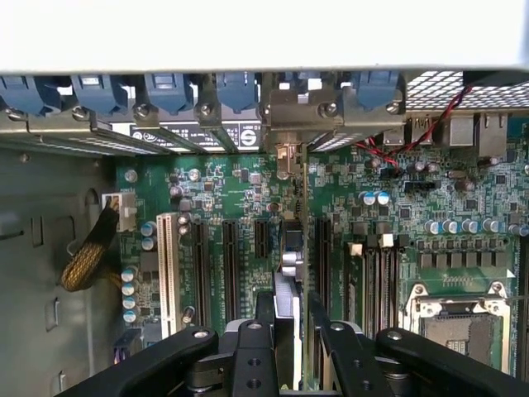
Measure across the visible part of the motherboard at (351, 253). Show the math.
Physical size: about 27.3 cm
Opposite edges: (122, 265), (520, 245)
Size in the image = sqrt((520 - 122)^2 + (265 - 245)^2) = 399 px
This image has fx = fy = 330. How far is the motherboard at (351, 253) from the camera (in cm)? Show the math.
Distance = focal length * physical size / size in the image = 330 * 27.3 / 399 = 22.6 cm
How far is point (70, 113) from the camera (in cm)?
10.3
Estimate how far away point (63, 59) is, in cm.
6.3
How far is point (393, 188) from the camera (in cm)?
21.8
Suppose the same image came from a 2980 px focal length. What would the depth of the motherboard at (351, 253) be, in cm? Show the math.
Distance = focal length * physical size / size in the image = 2980 * 27.3 / 399 = 203.9 cm
